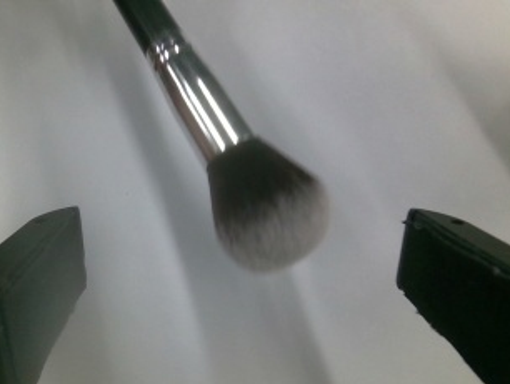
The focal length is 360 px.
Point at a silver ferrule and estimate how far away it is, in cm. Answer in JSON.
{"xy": [214, 122], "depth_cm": 19.5}
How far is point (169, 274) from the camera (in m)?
0.171
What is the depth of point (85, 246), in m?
0.177
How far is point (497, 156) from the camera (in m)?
0.184
